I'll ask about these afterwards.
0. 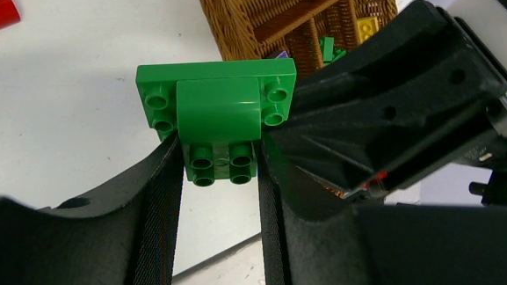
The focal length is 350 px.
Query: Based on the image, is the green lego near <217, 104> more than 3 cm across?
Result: Yep
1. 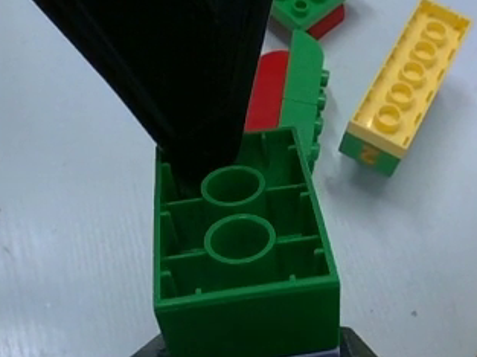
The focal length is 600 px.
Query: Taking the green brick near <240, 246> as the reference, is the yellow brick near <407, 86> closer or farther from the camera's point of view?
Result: farther
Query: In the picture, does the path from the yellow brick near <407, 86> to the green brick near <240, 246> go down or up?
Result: down
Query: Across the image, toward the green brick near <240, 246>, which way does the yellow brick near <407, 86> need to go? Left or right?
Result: left
